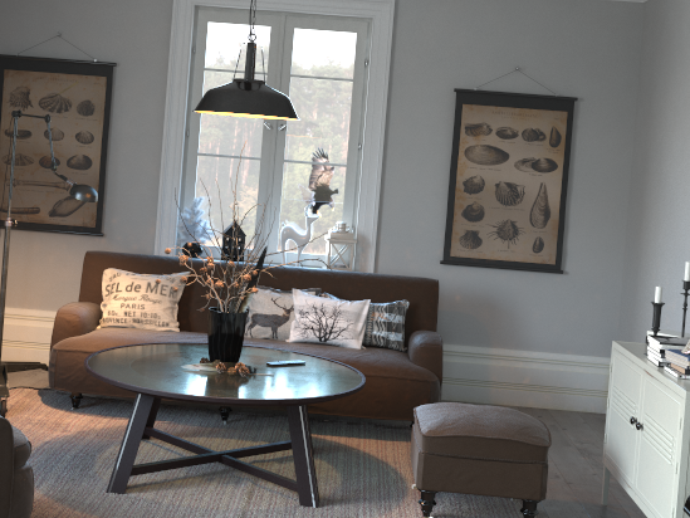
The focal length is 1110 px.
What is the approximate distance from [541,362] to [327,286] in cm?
159

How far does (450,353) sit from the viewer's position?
23.9ft

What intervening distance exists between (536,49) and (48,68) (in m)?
3.17

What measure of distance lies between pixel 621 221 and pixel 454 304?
3.94ft

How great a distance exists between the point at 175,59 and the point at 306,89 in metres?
0.87

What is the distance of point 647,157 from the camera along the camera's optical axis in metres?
6.81

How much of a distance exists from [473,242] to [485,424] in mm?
2580

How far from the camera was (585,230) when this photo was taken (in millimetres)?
7244

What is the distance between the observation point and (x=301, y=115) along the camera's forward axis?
23.8ft

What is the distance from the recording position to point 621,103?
7172mm

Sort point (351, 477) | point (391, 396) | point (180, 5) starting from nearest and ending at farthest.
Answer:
1. point (351, 477)
2. point (391, 396)
3. point (180, 5)

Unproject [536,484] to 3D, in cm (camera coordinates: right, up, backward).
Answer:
(79, -93, -472)

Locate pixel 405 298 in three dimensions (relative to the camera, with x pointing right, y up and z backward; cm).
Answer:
(36, -23, -667)

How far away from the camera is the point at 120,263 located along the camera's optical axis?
6688mm

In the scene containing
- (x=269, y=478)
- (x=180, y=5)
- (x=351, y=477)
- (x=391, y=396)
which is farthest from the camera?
(x=180, y=5)

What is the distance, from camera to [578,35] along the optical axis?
7.14 metres

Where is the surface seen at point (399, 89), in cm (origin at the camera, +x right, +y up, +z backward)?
(35, 110, -718)

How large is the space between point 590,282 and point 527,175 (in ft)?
2.63

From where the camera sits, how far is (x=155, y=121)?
284 inches

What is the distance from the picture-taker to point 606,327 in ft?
23.9

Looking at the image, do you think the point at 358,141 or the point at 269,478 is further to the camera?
the point at 358,141

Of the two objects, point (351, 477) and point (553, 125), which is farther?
point (553, 125)

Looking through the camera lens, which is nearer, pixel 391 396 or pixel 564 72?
pixel 391 396
